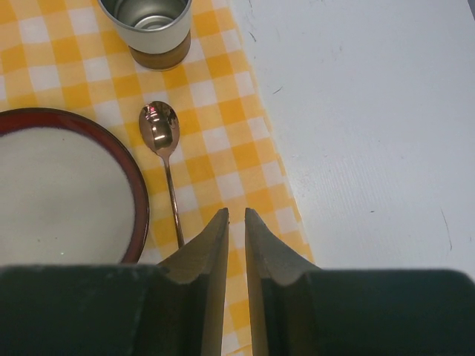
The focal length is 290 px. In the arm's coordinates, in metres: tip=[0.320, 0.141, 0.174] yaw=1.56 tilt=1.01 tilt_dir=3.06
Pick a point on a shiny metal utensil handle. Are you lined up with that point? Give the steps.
Shiny metal utensil handle: at (165, 161)
Spot straight below the gripper: (220, 217)
Offset right in the image ≈ -0.057 m
Offset up in the image ≈ 0.057 m
Image right, in the arm's axes = (cos(yaw), sin(yaw)) = (cos(1.56), sin(1.56)) = (0.011, 1.000)
Image up, in the arm's axes = (-sin(yaw), cos(yaw)) = (-1.000, 0.011)
Move = offset right × image right + offset up × image up = -0.057 × (0.011, 1.000) + 0.057 × (-1.000, 0.011) = (-0.058, -0.056) m
New position = tip + move = (0.320, 0.141) + (-0.058, -0.056) = (0.262, 0.085) m
Distance to move = √((-0.058)² + (-0.056)²) = 0.081 m
Lined up (within 0.02 m)? 0.081 ≥ 0.02, so no
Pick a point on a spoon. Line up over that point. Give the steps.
Spoon: at (159, 125)
Spot straight below the gripper: (220, 217)
Offset right in the image ≈ -0.061 m
Offset up in the image ≈ 0.088 m
Image right, in the arm's axes = (cos(yaw), sin(yaw)) = (cos(1.56), sin(1.56)) = (0.011, 1.000)
Image up, in the arm's axes = (-sin(yaw), cos(yaw)) = (-1.000, 0.011)
Move = offset right × image right + offset up × image up = -0.061 × (0.011, 1.000) + 0.088 × (-1.000, 0.011) = (-0.089, -0.060) m
New position = tip + move = (0.320, 0.141) + (-0.089, -0.060) = (0.231, 0.081) m
Distance to move = √((-0.089)² + (-0.060)²) = 0.107 m
Lined up already (within 0.02 m)? 0.107 ≥ 0.02, so no
